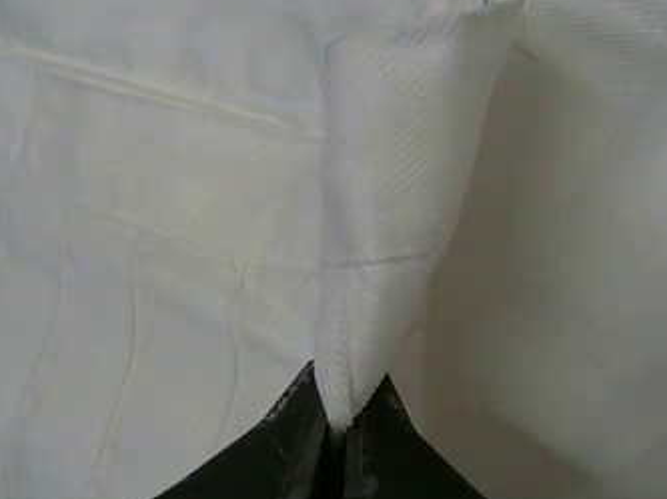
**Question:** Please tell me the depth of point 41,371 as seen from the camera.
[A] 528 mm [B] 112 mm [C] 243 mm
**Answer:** [C]

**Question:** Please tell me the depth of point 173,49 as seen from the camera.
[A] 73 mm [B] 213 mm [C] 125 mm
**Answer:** [B]

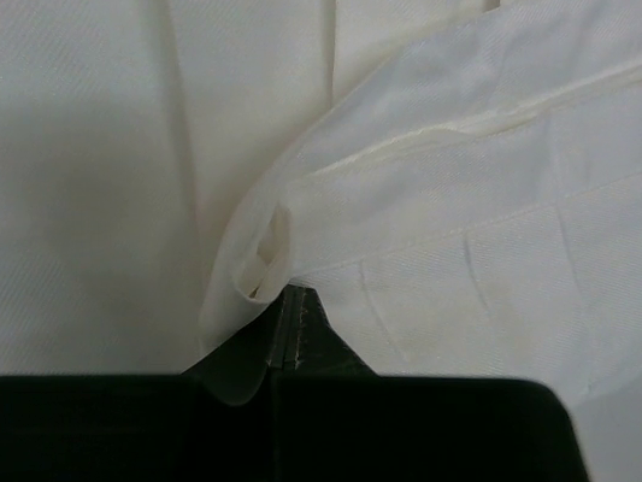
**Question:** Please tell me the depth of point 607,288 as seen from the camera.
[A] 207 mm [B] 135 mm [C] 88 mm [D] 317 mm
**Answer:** [A]

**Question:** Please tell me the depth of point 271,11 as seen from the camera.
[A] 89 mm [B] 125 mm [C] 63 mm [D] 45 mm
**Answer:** [B]

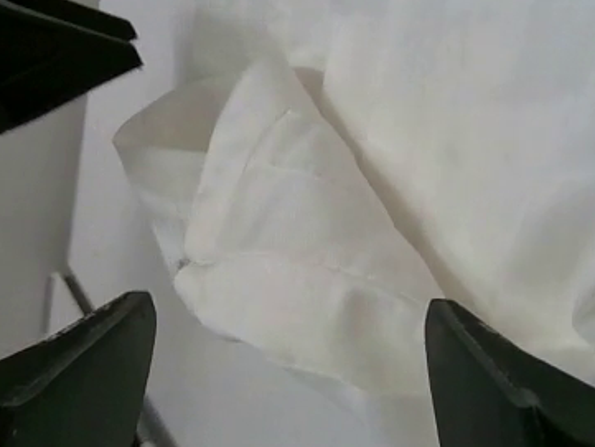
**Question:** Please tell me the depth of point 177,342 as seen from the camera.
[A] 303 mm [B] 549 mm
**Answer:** [B]

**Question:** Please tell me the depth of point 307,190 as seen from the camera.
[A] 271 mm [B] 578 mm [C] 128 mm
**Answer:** [A]

